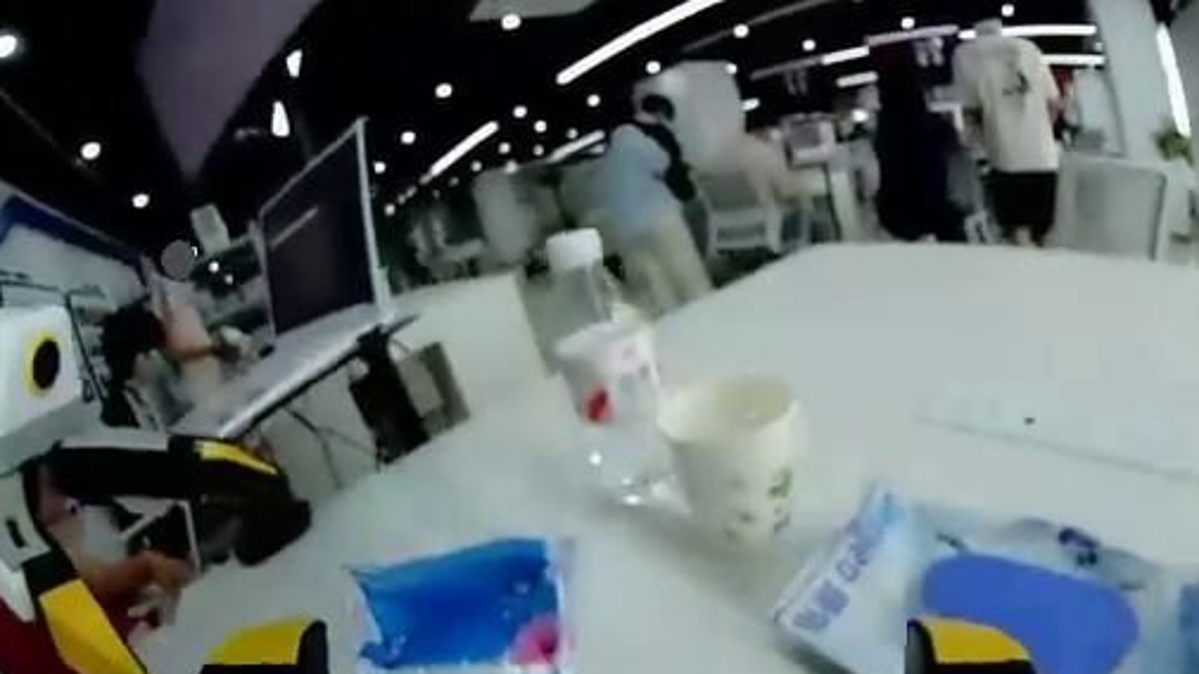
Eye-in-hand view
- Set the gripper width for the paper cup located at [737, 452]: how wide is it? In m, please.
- ~0.062 m
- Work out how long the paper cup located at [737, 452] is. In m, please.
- ~0.089 m
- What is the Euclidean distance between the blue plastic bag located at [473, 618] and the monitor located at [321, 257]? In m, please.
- ~0.537 m
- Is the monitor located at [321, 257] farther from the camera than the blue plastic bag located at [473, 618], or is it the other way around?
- the monitor
